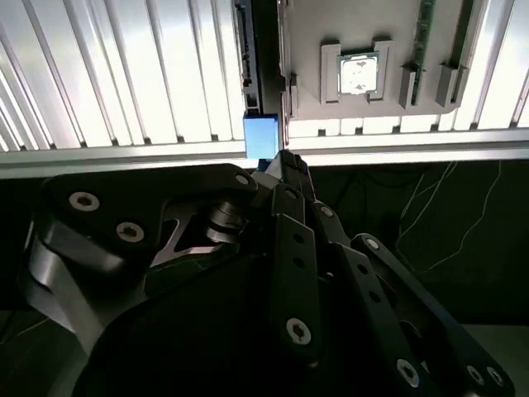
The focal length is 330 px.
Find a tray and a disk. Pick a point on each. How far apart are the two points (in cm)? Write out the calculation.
Tray: at (306, 50), depth ≈ 30.6 cm
Disk: at (260, 136), depth ≈ 19.6 cm
Difference in the image plane ≈ 11.0 cm
Depth difference = 30.6 - 19.6 = 11.0 cm
Straight-line distance = √(difference in the image plane² + depth difference²) = √(11.0² + 11.0²) = 15.6 cm
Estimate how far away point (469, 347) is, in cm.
9.0
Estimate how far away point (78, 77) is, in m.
0.34
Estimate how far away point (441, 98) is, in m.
0.31
